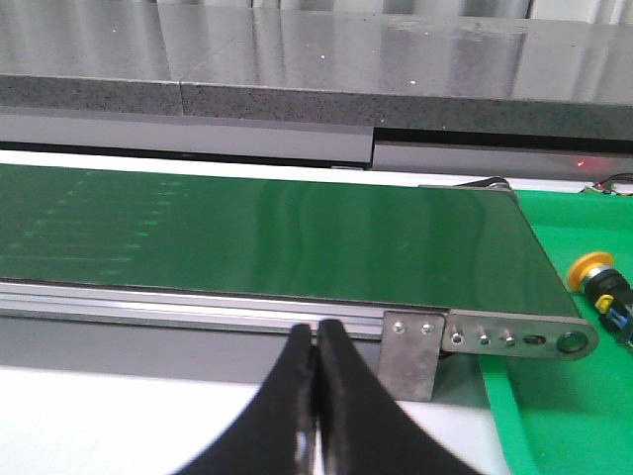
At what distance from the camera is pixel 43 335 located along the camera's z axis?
0.334 m

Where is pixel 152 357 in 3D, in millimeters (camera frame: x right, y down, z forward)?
(-107, 88, 327)

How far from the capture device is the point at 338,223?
0.344 m

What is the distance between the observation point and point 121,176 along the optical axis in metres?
0.396

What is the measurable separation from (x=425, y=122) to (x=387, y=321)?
32.6 cm

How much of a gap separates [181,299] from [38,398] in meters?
0.113

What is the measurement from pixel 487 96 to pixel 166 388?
0.428 m

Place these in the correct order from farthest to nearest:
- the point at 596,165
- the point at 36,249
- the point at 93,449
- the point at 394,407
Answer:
the point at 596,165
the point at 36,249
the point at 93,449
the point at 394,407

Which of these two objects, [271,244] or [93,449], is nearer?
[93,449]

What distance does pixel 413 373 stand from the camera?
0.948 ft

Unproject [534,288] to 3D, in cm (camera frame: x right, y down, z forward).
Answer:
(13.0, 3.7, 28.7)

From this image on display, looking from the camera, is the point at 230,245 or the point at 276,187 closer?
the point at 230,245

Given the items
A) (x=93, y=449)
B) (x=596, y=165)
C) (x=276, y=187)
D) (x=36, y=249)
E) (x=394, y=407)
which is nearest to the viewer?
(x=394, y=407)

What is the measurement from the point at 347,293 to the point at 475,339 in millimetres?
74

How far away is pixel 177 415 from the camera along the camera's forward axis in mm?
291

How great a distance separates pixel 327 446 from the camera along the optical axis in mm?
89

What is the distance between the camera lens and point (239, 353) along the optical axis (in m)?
0.325

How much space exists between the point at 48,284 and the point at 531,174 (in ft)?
1.679

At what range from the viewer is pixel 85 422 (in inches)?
11.25

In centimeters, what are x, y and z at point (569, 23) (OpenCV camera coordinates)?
(51.1, -40.5, 98.1)

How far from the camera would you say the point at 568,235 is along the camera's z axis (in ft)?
1.520

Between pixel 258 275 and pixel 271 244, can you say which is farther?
pixel 271 244

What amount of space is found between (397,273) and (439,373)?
0.259 feet
